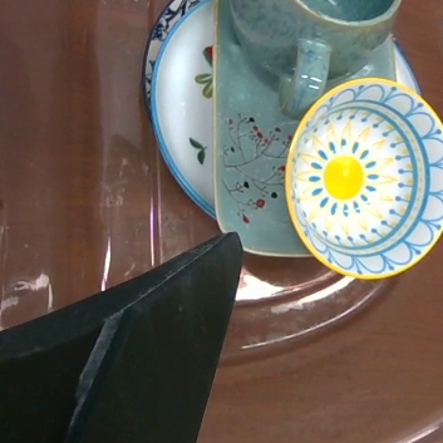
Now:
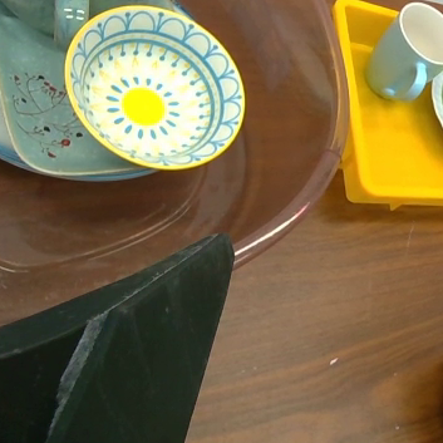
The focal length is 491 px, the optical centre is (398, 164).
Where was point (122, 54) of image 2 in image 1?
[338, 118]
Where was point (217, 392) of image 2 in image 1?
out of view
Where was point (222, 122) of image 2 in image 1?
[422, 219]
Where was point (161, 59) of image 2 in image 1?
[374, 126]
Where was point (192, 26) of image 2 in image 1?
[421, 105]
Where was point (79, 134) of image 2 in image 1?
[274, 195]
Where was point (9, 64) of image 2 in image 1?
[227, 105]
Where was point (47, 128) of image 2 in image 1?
[246, 184]
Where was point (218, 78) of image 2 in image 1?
[430, 164]
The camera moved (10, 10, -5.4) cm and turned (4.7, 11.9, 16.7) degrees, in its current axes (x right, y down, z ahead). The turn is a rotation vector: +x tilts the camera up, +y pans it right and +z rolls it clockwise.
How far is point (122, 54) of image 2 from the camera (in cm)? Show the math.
Match in image 1: (338, 118)
Lens distortion: small
Without the rotation = (338, 118) rotated by (-4.7, -11.9, -16.7) degrees = (226, 192)
Parallax in y = 192 − 54 = 138 px
Pixels from centre = 192 − 164 = 28 px
Depth = (focal length × move down − pixels from centre × move ahead) ÷ parallax = (491 × 10 − 28 × (-5.4)) ÷ 138 = (4910 − (-151.2)) ÷ 138 = 5061.2 ÷ 138 = 36.7 cm
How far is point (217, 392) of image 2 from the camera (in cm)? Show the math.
Match in image 1: out of view, so can't triangulate
Estimated depth ≈ 39.3 cm
